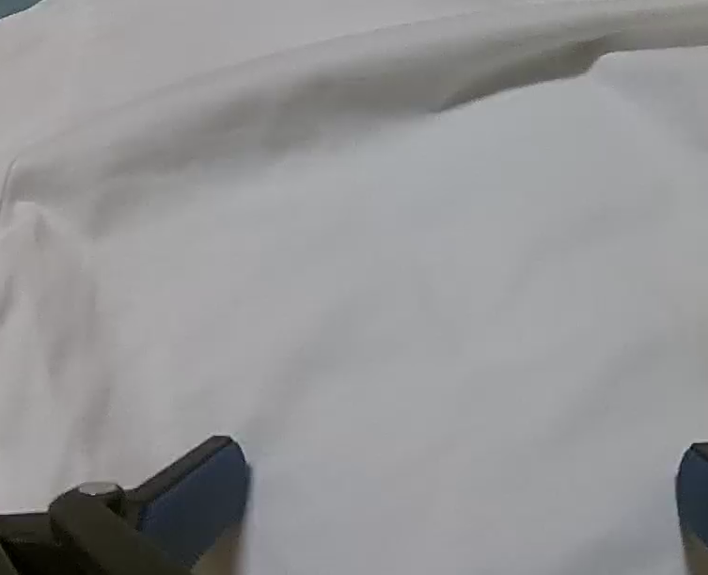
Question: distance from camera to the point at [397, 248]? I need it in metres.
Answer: 0.179m

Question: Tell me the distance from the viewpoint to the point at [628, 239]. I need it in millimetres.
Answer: 185mm

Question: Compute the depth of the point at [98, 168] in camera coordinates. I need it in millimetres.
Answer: 186mm

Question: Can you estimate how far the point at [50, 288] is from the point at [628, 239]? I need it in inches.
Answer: 6.1in

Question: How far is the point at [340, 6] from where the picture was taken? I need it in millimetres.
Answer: 243mm

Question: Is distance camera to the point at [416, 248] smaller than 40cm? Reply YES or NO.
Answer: YES

